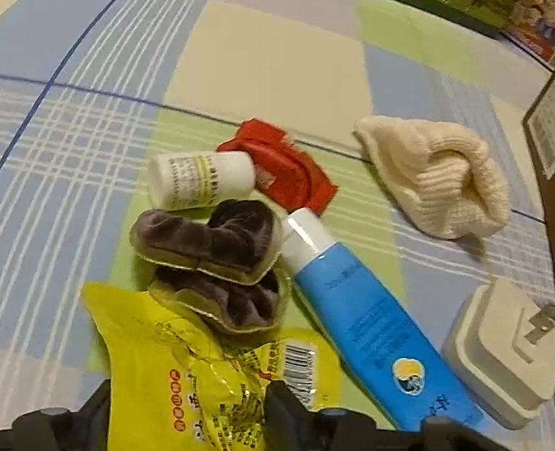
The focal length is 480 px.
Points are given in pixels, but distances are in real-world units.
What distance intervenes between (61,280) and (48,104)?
0.126 meters

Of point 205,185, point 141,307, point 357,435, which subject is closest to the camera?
point 357,435

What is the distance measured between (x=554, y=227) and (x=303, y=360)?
256 mm

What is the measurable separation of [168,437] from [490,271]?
0.755ft

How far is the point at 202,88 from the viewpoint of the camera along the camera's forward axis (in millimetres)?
309

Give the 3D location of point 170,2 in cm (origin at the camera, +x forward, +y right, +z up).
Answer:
(37.8, -8.5, 19.5)

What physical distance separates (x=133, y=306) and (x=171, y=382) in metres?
0.037

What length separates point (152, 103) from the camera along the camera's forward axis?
0.934 feet

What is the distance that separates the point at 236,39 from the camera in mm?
364

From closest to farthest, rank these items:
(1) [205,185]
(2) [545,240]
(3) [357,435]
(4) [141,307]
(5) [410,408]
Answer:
1. (3) [357,435]
2. (4) [141,307]
3. (5) [410,408]
4. (1) [205,185]
5. (2) [545,240]

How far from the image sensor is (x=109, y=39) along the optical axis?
12.55 inches

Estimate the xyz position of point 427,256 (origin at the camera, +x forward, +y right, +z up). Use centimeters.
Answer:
(27.6, 8.9, -1.6)

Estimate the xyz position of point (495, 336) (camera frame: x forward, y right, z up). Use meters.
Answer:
(0.214, 0.108, -0.050)

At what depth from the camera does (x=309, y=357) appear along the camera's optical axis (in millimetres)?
197

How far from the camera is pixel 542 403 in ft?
0.669

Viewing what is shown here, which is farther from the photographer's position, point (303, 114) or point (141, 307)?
point (303, 114)

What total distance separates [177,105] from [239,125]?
4.0 cm

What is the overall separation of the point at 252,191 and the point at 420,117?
188 mm

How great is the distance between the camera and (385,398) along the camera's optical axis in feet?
0.653

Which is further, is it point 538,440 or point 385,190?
point 385,190

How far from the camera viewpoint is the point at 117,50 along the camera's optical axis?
1.022 feet

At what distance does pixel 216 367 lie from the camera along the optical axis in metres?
0.171
